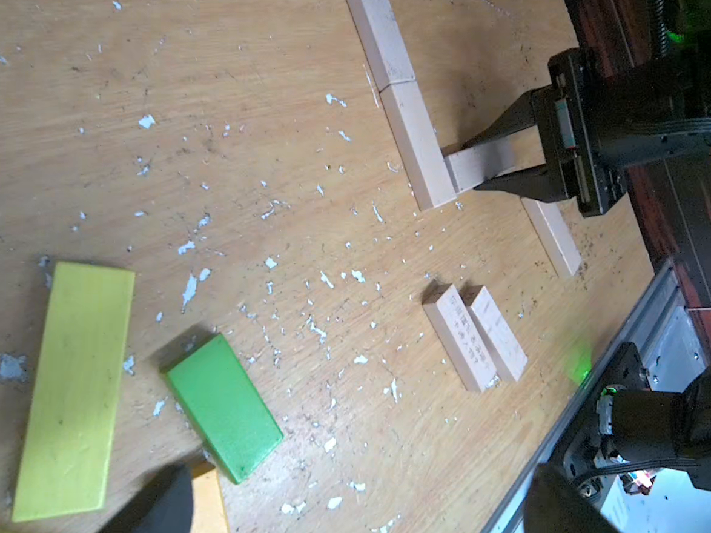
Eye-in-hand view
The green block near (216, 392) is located 11.3 centimetres from the end effector's fingertips.
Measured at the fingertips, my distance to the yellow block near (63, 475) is 12.7 centimetres.
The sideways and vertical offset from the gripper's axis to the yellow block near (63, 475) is 10.8 centimetres left and 5.2 centimetres down.
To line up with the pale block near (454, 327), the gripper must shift right.
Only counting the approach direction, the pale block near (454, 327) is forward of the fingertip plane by 17.6 centimetres.
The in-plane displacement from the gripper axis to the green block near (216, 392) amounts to 6.1 centimetres left and 5.2 centimetres down.
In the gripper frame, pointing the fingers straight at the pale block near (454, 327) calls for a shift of 7.7 centimetres right and 8.8 centimetres down.
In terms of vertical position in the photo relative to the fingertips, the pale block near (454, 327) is further up.
